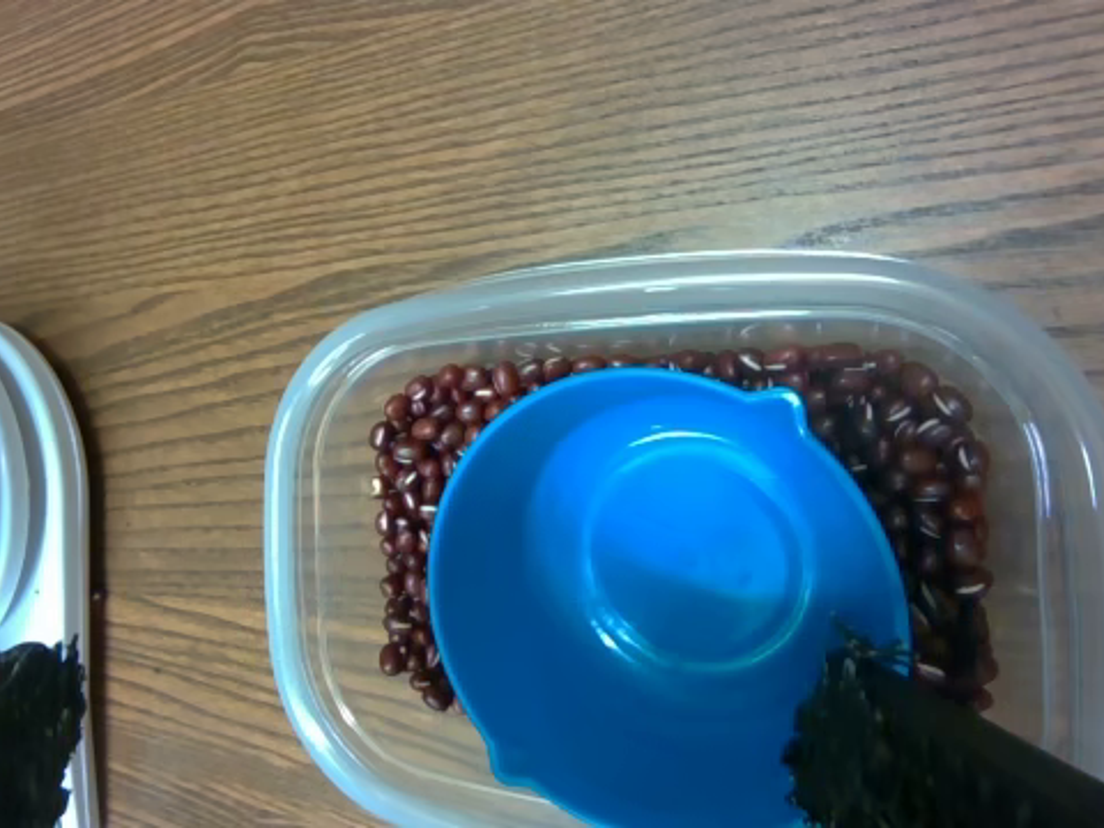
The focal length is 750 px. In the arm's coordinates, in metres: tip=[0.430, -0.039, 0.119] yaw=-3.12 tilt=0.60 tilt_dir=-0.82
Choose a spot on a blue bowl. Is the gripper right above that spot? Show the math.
Blue bowl: at (658, 541)
Going straight down, the gripper lands at: (611, 562)
Gap right in the image ~ 0.011 m
Gap up in the image ~ 0.006 m
Image right, in the arm's axes = (cos(yaw), sin(yaw)) = (cos(-3.12), sin(-3.12)) = (-1.000, -0.022)
Image up, in the arm's axes = (-sin(yaw), cos(yaw)) = (0.022, -1.000)
Move = gap right * image right + gap up * image up = 0.011 * (-1.000, -0.022) + 0.006 * (0.022, -1.000) = (-0.011, -0.006) m
New position = tip + move = (0.430, -0.039) + (-0.011, -0.006) = (0.419, -0.045) m
Distance to move = sqrt((-0.011)**2 + (-0.006)**2) = 0.013 m
Lined up (within 0.02 m)? 0.013 < 0.02, so yes
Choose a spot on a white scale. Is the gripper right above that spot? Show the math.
White scale: at (26, 601)
Going straight down, the gripper lands at: (611, 562)
Gap right in the image ~ -0.234 m
Gap up in the image ~ -0.039 m
Image right, in the arm's axes = (cos(yaw), sin(yaw)) = (cos(-3.12), sin(-3.12)) = (-1.000, -0.022)
Image up, in the arm's axes = (-sin(yaw), cos(yaw)) = (0.022, -1.000)
Move = gap right * image right + gap up * image up = -0.234 * (-1.000, -0.022) + (-0.039) * (0.022, -1.000) = (0.233, 0.044) m
New position = tip + move = (0.430, -0.039) + (0.233, 0.044) = (0.663, 0.005) m
Distance to move = sqrt(0.233**2 + 0.044**2) = 0.237 m
Lined up (within 0.02 m)? 0.237 >= 0.02, so no
